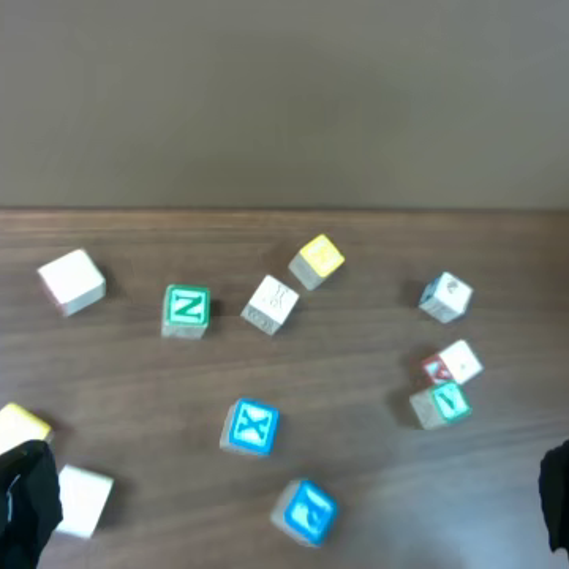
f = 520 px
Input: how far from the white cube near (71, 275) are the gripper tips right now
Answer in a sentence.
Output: From the fingertips, the distance to the white cube near (71, 275) comes to 11.9 inches.
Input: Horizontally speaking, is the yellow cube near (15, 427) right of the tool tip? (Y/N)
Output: N
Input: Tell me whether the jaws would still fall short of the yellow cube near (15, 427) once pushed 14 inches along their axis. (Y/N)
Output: N
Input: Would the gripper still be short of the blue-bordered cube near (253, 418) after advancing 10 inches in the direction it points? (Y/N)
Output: N
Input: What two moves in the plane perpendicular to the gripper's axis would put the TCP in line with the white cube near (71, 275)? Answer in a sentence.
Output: To line the gripper up with the white cube near (71, 275) in its own frame, it should move 6.3 inches to the left and 3.0 inches down.
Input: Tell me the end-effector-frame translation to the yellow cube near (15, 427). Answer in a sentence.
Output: The TCP reaches the yellow cube near (15, 427) after a tool-frame translation of 6.8 inches to the left, 5.3 inches down and 6.4 inches forward.
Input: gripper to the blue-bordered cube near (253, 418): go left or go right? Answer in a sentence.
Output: In the photo, the blue-bordered cube near (253, 418) is found to the left of the gripper.
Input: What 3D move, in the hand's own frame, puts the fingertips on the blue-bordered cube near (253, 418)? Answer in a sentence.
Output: The TCP reaches the blue-bordered cube near (253, 418) after a tool-frame translation of 1.5 inches to the left, 6.4 inches down and 8.1 inches forward.
